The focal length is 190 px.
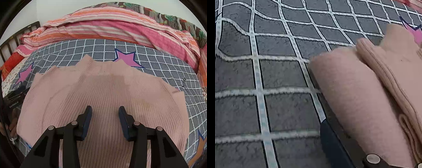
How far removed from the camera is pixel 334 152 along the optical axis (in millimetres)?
97

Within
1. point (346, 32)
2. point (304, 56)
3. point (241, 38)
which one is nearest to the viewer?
point (241, 38)

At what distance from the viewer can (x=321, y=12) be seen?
27.7cm

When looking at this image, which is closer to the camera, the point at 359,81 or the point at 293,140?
the point at 293,140

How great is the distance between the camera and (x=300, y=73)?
162mm

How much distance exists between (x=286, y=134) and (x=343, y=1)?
10.33 inches

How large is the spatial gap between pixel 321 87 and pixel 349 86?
0.024m

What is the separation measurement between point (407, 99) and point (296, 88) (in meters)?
0.085

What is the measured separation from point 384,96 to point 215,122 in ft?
0.373

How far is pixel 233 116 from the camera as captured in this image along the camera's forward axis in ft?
0.352

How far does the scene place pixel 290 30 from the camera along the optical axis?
0.214 m

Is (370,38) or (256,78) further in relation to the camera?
(370,38)

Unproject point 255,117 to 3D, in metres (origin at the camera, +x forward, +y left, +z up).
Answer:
(0.114, 0.039, -0.021)

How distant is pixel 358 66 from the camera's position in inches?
5.67

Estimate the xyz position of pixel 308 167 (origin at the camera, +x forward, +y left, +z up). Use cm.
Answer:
(10.3, 0.3, -4.8)

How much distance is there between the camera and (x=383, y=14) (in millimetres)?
334

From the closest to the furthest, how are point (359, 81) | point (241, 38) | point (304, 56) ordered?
point (359, 81) → point (241, 38) → point (304, 56)

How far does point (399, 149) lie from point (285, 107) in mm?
83

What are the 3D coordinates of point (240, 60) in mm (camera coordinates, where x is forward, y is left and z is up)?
(145, 62, 19)

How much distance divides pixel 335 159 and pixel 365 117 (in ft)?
0.121

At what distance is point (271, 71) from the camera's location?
0.495ft

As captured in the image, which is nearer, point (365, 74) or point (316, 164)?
point (316, 164)

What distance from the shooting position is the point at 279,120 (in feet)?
0.391
